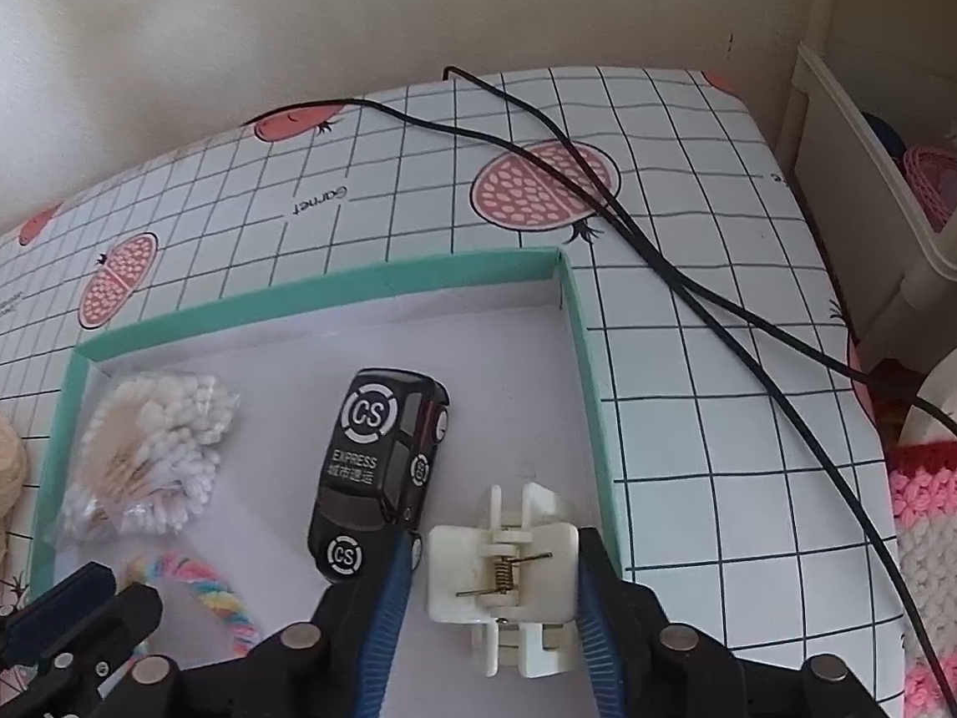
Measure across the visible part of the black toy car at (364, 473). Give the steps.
Physical size: about 3.2 cm
Edge pixels: (324, 461), (425, 491)
Apparent size = sqrt((425 - 324)^2 + (491 - 461)^2) = 105 px
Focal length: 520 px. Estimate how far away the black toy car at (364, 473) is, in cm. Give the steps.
Distance from the camera = focal length * physical size / apparent size = 520 * 3.2 / 105 = 15.8 cm
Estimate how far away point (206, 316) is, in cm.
18.7
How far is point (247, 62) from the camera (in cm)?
30.1
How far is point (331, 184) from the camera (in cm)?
24.6
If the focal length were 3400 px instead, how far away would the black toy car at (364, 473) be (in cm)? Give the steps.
Distance from the camera = focal length * physical size / apparent size = 3400 * 3.2 / 105 = 103.6 cm
